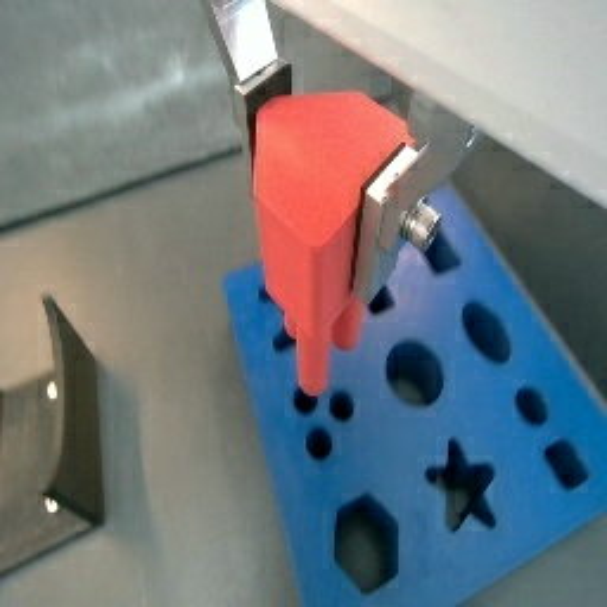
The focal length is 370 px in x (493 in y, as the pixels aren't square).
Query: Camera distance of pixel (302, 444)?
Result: approx. 25.2 cm
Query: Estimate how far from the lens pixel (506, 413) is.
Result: approx. 25.7 cm
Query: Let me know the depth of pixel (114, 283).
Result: approx. 38.4 cm
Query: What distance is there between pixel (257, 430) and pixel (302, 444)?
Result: approx. 6.8 cm
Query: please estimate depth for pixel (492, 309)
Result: approx. 29.6 cm
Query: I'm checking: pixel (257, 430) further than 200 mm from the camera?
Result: yes
